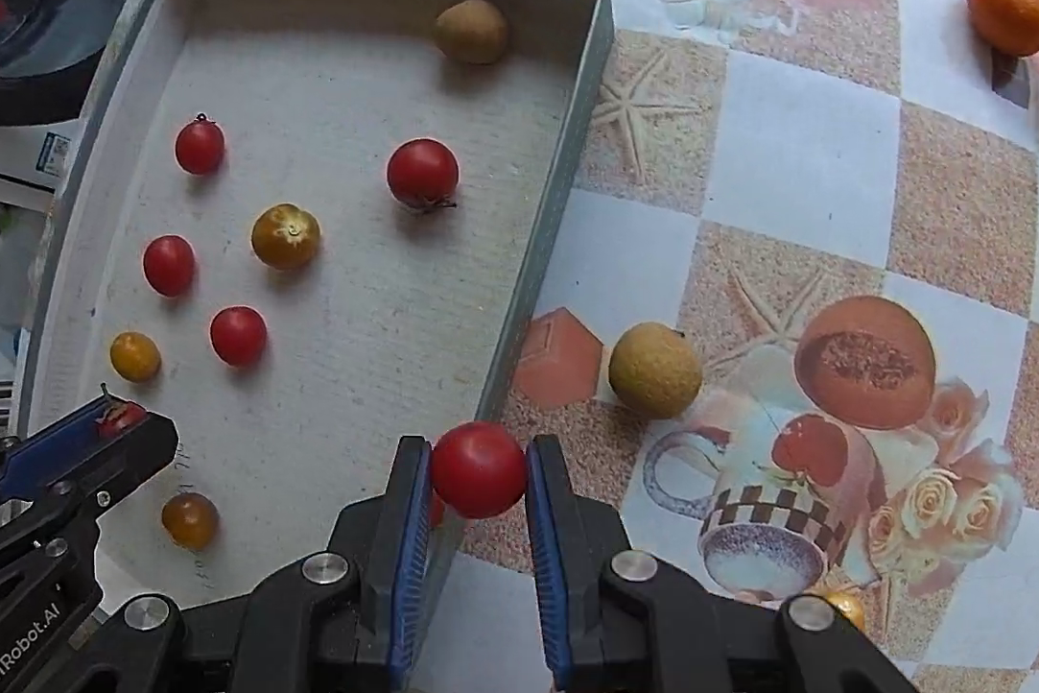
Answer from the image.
Question: To line the small red tomato at (x=476, y=464) up vertically with the smooth red tomato at (x=166, y=260) in the picture, must the small red tomato at (x=476, y=464) slide to the left?
Answer: yes

Question: If paper is unrolled rightward across the image from beyond both, which of the tan round fruit at (x=651, y=372) or the small red tomato at (x=476, y=464) vanishes under it first?
Answer: the small red tomato

Question: Would a gripper moving from the tan round fruit at (x=651, y=372) to the smooth red tomato at (x=166, y=260) need to go rightward in the frame?
Answer: no

Question: If you ran a tape measure from the lens to each object, which of the small red tomato at (x=476, y=464) or the smooth red tomato at (x=166, y=260) would give the smaller reading?
Answer: the small red tomato

Question: If the gripper always grabs whichever remaining object is closest to the camera, would it grab the small red tomato at (x=476, y=464) earlier than the smooth red tomato at (x=166, y=260)?
Answer: yes

